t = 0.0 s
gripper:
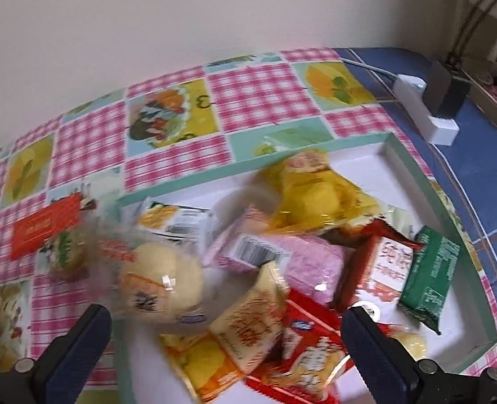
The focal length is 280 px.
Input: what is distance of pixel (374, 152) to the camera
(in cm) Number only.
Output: 27.7
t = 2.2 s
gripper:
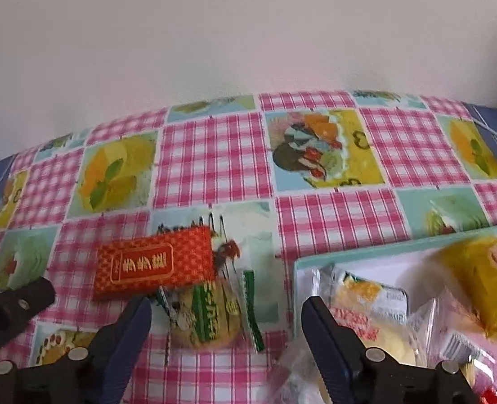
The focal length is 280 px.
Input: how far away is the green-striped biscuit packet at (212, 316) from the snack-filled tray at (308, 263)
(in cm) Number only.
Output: 7.8
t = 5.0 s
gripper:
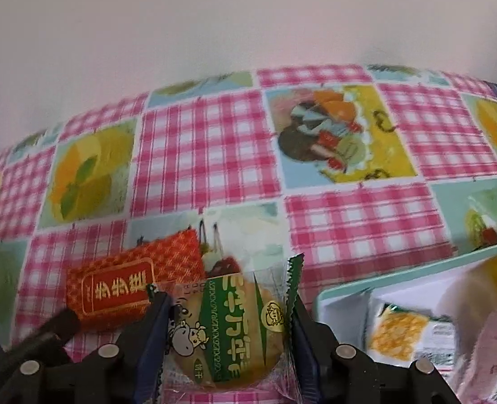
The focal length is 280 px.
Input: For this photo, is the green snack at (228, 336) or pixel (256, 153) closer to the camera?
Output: green snack at (228, 336)
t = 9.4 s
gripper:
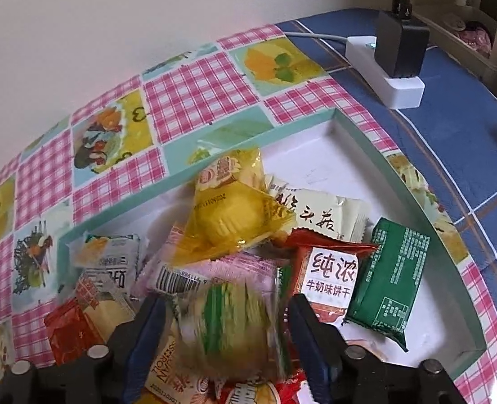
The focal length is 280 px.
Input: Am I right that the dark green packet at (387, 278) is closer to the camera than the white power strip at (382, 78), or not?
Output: yep
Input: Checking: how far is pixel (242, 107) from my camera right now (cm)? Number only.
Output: 29.5
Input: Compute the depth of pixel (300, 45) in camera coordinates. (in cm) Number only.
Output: 34.5
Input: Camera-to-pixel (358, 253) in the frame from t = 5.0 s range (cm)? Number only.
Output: 17.3
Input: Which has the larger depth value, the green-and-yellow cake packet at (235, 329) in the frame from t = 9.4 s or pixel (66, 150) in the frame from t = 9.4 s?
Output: pixel (66, 150) in the frame from t = 9.4 s
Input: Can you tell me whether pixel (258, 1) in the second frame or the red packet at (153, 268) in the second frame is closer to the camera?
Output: red packet at (153, 268) in the second frame
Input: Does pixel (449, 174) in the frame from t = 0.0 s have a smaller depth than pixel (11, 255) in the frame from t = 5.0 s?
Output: nope
